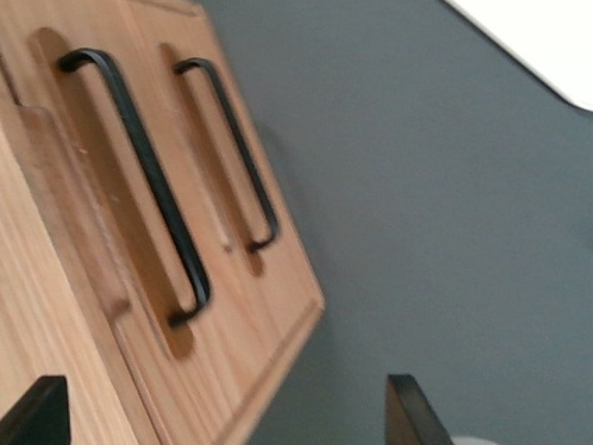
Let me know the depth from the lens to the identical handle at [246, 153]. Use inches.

Estimated at 17.4 inches.

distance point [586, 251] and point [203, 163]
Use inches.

13.9 inches

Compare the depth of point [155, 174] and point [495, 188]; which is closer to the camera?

Point [155, 174], by the look of it.

